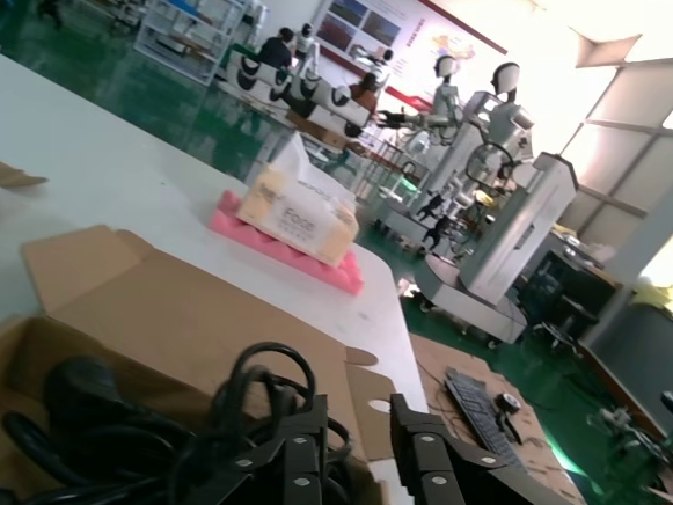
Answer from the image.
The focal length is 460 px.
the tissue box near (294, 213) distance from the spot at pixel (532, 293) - 374 cm
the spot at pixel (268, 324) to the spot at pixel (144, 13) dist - 729 cm
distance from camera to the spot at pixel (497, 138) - 239 cm
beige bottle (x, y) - not in the image
